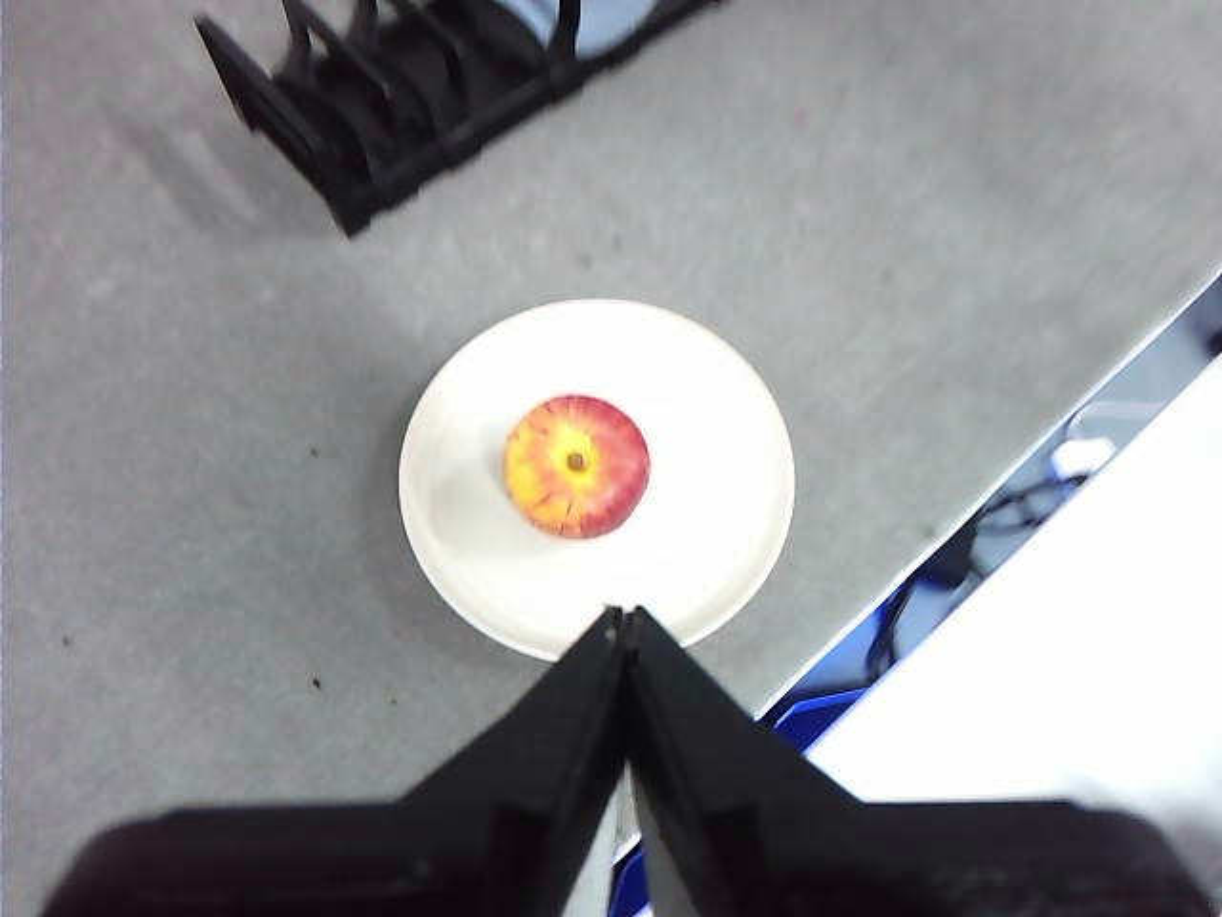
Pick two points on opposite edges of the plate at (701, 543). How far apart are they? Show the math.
True size ≈ 20.1 cm
Edge pixels: (399, 495), (791, 456)
Size in the image = sqrt((791 - 399)^2 + (495 - 456)^2) = 394 px
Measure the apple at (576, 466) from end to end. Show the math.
True size ≈ 6.8 cm
Edge pixels: (525, 415), (628, 518)
Size in the image = sqrt((628 - 525)^2 + (518 - 415)^2) = 146 px
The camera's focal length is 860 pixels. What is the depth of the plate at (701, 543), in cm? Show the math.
Depth = focal length * true size / size in the image = 860 * 20.1 / 394 = 43.9 cm
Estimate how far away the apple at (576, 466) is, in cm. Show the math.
Depth = focal length * true size / size in the image = 860 * 6.8 / 146 = 40.1 cm
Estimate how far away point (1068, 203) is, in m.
0.548
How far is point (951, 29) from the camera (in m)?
0.603
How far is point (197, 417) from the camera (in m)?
0.466
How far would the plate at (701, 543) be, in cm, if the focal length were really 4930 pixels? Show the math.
Depth = focal length * true size / size in the image = 4930 * 20.1 / 394 = 251.5 cm
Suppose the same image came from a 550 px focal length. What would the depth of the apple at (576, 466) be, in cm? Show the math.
Depth = focal length * true size / size in the image = 550 * 6.8 / 146 = 25.6 cm
